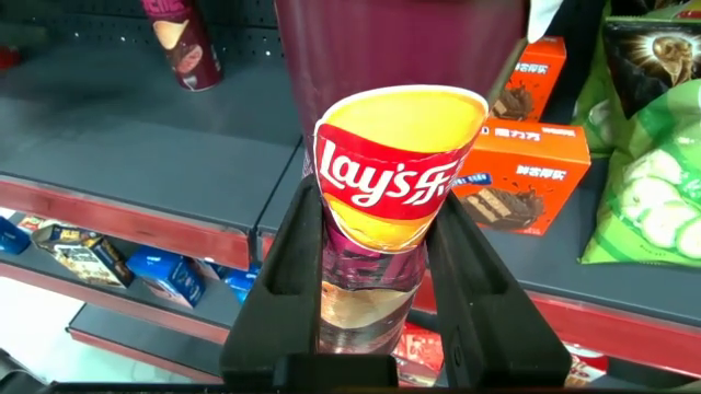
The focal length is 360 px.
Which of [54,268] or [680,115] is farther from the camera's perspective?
[54,268]

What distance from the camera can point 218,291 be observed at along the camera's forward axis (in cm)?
72.5

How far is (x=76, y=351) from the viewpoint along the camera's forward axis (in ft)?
3.602

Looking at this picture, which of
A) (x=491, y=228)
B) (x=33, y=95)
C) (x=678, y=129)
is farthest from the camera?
(x=33, y=95)

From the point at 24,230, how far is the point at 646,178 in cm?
109.1

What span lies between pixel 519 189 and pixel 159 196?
1.209 feet

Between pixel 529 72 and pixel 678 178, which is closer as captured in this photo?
pixel 678 178

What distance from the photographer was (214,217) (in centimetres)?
37.8

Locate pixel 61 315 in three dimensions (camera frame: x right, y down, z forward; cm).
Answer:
(-92.3, 38.6, 114.1)

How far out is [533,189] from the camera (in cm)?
28.5

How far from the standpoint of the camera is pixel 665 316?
283mm

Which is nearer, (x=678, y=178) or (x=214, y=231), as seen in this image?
(x=678, y=178)

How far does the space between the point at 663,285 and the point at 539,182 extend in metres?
0.143

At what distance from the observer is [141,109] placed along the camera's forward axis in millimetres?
505

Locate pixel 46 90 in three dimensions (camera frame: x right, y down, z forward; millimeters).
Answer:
(-475, -166, 557)

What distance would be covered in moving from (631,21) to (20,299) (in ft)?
5.371

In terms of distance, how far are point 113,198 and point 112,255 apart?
368 mm

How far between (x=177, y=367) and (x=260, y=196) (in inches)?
32.85

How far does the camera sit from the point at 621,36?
0.290m

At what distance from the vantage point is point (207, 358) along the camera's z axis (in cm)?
95.7

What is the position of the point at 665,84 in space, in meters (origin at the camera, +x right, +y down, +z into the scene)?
(0.245, -0.086, 0.274)

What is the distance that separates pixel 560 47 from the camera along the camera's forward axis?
1.103 ft

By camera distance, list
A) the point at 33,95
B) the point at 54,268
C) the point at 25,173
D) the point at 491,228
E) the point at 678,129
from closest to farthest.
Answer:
1. the point at 678,129
2. the point at 491,228
3. the point at 25,173
4. the point at 33,95
5. the point at 54,268
